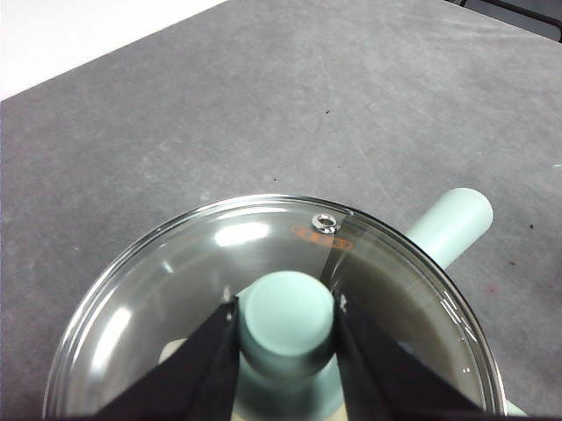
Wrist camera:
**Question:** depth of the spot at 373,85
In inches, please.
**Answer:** 20 inches or so.

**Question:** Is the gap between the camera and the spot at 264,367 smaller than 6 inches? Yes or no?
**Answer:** yes

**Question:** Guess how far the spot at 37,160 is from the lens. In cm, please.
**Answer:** I'd say 40 centimeters.

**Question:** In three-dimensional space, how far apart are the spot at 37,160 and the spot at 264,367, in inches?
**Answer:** It's about 15 inches.

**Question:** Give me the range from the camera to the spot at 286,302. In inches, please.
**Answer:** The spot at 286,302 sits about 4 inches away.

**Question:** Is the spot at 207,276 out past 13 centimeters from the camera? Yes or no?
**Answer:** yes

